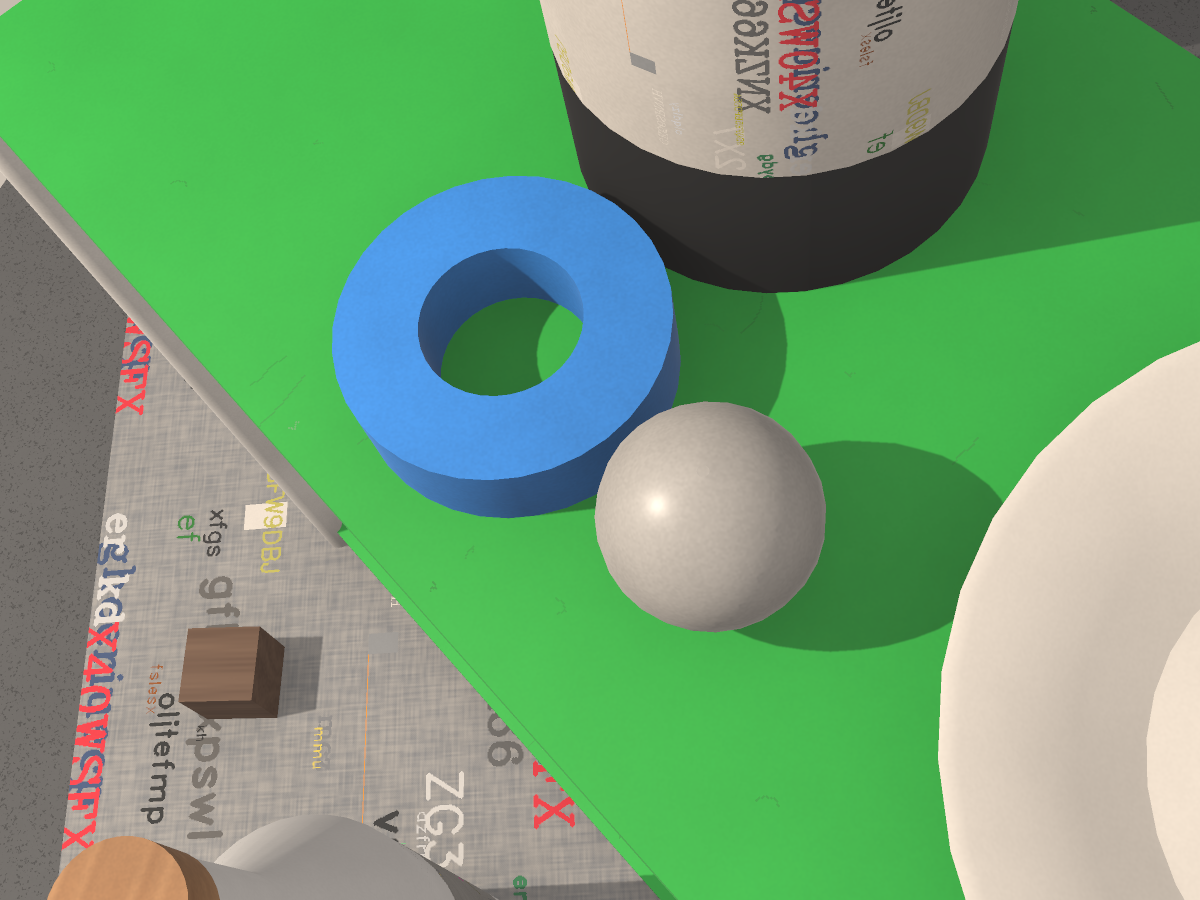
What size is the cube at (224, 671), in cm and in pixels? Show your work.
Real size ≈ 4.2 cm
Opposite edges: (183, 667), (281, 677)
Size in pixels = √((281 - 183)² + (677 - 667)²) = 99 px
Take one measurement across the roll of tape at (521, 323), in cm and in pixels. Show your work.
Real size ≈ 6.7 cm
Opposite edges: (394, 471), (621, 209)
Size in pixels = √((621 - 394)² + (471 - 209)²) = 347 px
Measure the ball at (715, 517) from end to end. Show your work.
Real size ≈ 3.8 cm
Opposite edges: (595, 517), (825, 517)
Size in pixels = 825 - 595 = 230 px
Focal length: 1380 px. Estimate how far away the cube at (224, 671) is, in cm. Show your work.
Distance from the camera = focal length × real size / size in pixels = 1380 × 4.2 / 99 = 58.5 cm
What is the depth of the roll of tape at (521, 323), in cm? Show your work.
Distance from the camera = focal length × real size / size in pixels = 1380 × 6.7 / 347 = 26.6 cm
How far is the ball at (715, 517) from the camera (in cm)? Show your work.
Distance from the camera = focal length × real size / size in pixels = 1380 × 3.8 / 230 = 22.8 cm
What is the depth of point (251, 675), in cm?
57.5
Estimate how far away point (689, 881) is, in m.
0.234
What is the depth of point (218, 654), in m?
0.581
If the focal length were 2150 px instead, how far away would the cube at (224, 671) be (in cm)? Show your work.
Distance from the camera = focal length × real size / size in pixels = 2150 × 4.2 / 99 = 91.2 cm
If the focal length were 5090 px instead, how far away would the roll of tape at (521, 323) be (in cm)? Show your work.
Distance from the camera = focal length × real size / size in pixels = 5090 × 6.7 / 347 = 98.3 cm
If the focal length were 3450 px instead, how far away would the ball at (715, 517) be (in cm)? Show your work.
Distance from the camera = focal length × real size / size in pixels = 3450 × 3.8 / 230 = 57.0 cm
